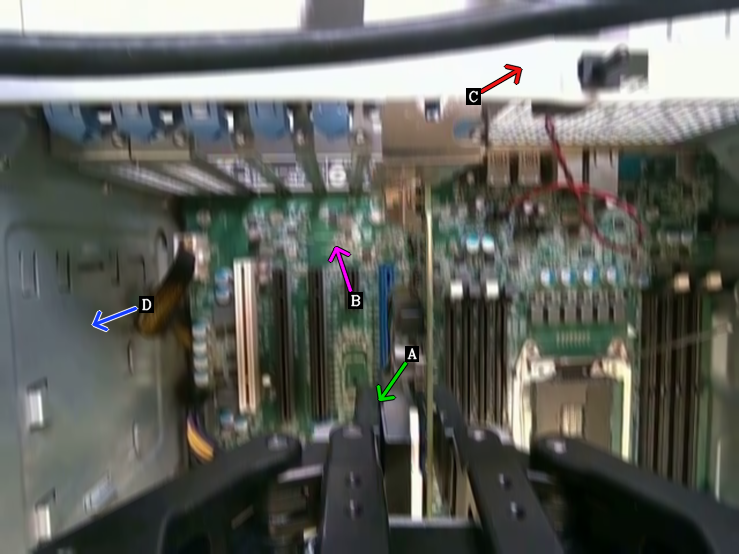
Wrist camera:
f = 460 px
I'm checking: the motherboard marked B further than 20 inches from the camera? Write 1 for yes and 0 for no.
0
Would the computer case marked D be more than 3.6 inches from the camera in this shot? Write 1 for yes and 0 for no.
1
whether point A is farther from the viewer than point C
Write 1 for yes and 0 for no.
1
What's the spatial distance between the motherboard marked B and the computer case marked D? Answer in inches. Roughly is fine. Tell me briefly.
approx 5 inches
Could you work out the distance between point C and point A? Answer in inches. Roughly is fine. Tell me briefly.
They're about 4 inches apart.
